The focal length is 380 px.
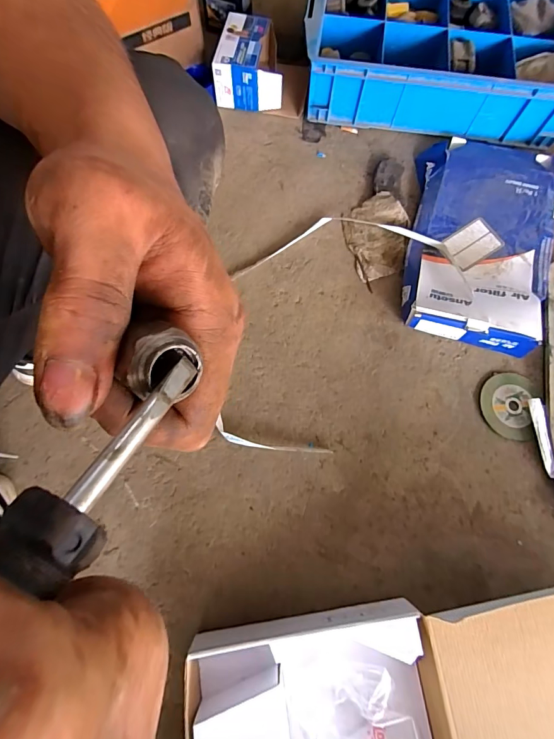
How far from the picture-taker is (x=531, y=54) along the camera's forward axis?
67.6 cm

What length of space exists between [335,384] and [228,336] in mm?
501

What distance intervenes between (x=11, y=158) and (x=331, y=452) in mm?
498

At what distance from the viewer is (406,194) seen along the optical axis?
2.297 feet

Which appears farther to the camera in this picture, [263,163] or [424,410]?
[263,163]

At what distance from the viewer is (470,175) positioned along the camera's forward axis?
27.04 inches

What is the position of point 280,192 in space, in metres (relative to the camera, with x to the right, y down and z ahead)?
(0.006, -0.336, 0.701)

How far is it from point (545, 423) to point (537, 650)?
0.284 metres

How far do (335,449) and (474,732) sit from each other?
1.099ft

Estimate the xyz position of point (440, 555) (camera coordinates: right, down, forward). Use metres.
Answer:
(0.228, 0.257, 0.560)

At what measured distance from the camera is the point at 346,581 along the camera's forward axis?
54.3 centimetres

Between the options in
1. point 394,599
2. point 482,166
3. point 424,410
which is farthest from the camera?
point 482,166

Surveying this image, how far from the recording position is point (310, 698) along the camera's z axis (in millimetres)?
505

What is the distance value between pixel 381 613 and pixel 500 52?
982 millimetres

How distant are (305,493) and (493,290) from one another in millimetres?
442

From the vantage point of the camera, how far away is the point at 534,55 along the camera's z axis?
0.668 metres

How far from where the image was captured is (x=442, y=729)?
0.473 meters

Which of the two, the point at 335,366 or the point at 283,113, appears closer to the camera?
the point at 335,366

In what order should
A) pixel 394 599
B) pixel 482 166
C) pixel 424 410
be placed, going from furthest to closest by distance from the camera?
pixel 482 166, pixel 424 410, pixel 394 599

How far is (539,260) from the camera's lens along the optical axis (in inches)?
26.05

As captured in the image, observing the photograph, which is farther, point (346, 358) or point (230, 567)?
point (346, 358)

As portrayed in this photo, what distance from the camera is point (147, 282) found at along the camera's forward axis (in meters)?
0.114

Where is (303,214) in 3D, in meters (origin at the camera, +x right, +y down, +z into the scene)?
(0.048, -0.287, 0.687)
